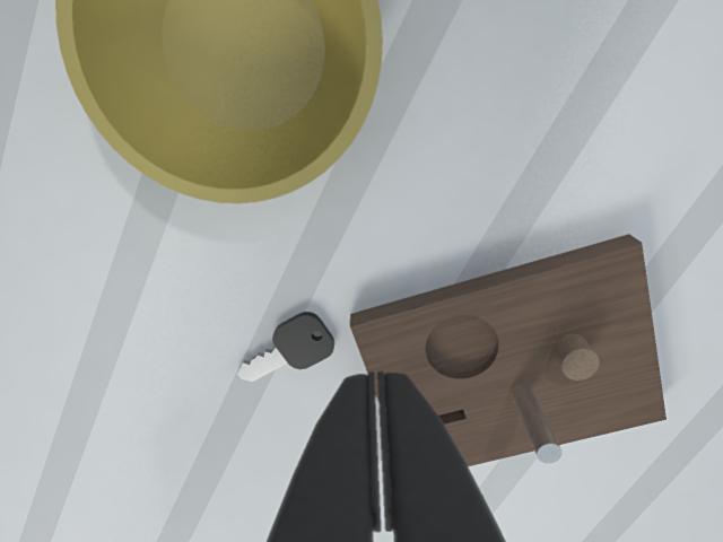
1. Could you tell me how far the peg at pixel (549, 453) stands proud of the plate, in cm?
3.3 centimeters.
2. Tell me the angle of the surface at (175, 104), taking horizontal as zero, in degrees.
49 degrees.
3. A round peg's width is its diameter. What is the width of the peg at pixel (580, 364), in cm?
1.2 centimeters.
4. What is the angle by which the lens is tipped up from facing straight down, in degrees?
22 degrees.
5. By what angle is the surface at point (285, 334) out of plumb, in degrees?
90 degrees.
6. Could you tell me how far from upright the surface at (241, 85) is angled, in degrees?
90 degrees.
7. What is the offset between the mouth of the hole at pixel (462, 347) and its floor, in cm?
0.4 centimeters.
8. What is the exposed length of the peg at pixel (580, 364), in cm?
1.0 centimeters.
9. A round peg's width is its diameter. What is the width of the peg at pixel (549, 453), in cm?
0.7 centimeters.
